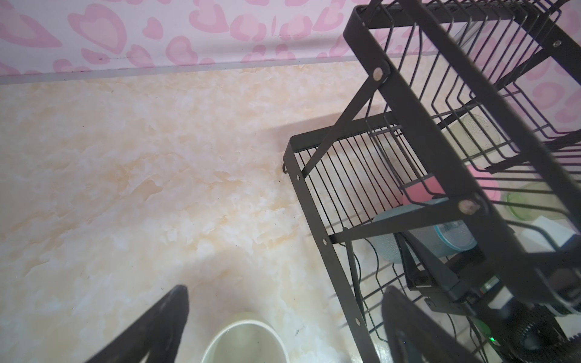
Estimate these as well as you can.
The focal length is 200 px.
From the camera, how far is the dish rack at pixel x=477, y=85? 9.9 centimeters.
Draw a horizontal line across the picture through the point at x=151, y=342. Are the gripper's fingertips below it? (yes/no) No.
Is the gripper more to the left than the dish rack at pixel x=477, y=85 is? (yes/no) Yes.
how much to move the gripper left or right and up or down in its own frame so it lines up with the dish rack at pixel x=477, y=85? Right 9.6 centimeters, up 8.3 centimeters.
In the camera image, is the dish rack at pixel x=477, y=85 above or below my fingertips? Above.
